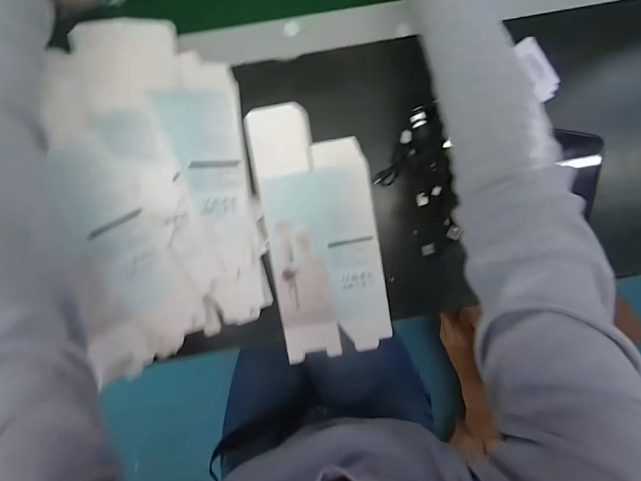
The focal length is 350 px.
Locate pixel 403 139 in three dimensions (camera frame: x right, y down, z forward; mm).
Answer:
(90, -110, 380)

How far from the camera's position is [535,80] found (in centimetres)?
38.8

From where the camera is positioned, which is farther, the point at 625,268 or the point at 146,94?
the point at 625,268

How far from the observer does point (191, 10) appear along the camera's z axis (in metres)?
0.363

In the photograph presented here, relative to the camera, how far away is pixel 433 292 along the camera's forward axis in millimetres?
450

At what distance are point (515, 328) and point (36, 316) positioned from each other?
30.0 cm

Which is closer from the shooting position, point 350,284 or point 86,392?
point 86,392

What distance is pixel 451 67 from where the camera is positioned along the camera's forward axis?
28.3 cm

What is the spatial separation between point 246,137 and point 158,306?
0.188m

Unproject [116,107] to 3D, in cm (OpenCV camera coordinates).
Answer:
(-19.3, -12.5, 33.1)

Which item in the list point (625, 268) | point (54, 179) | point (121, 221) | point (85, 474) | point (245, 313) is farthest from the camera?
point (625, 268)

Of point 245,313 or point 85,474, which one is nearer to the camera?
point 85,474

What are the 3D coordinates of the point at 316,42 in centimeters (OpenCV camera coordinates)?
(-0.4, -20.1, 35.6)

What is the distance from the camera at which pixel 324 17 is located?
13.73 inches

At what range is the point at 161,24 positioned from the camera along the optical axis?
1.188ft

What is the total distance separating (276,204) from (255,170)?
4.2 cm

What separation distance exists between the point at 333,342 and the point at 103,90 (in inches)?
13.25

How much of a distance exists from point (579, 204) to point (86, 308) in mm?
382

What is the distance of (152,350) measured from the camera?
0.324 metres

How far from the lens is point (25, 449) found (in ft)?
0.572

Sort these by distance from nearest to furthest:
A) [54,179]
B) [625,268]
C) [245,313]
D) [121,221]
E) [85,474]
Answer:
[85,474]
[54,179]
[121,221]
[245,313]
[625,268]

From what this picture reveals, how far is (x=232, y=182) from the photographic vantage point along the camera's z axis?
360 millimetres

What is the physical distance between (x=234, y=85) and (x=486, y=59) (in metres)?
0.243
